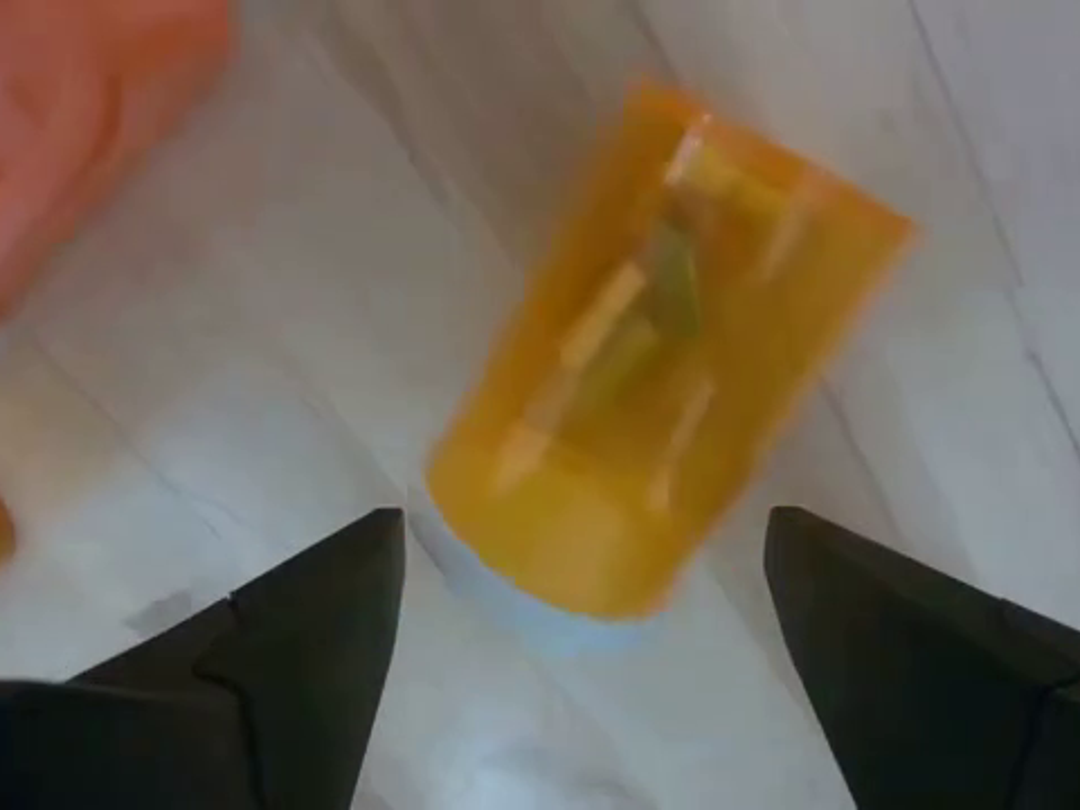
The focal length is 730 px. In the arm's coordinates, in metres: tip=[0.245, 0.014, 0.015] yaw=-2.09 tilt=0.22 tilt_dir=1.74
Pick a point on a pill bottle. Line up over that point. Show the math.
Pill bottle: at (662, 338)
Going straight down, the gripper lands at: (599, 464)
Gap right in the image: about 0.008 m
Gap up in the image: about 0.023 m
Image right, in the arm's axes = (cos(yaw), sin(yaw)) = (cos(-2.09), sin(-2.09)) = (-0.496, -0.868)
Image up, in the arm's axes = (-sin(yaw), cos(yaw)) = (0.868, -0.496)
Move = gap right * image right + gap up * image up = 0.008 * (-0.496, -0.868) + 0.023 * (0.868, -0.496) = (0.016, -0.018) m
New position = tip + move = (0.245, 0.014) + (0.016, -0.018) = (0.261, -0.004) m
Length of the move = sqrt(0.016^2 + (-0.018)^2) = 0.024 m
Lined up before moving (within 0.02 m)? 0.024 >= 0.02, so no
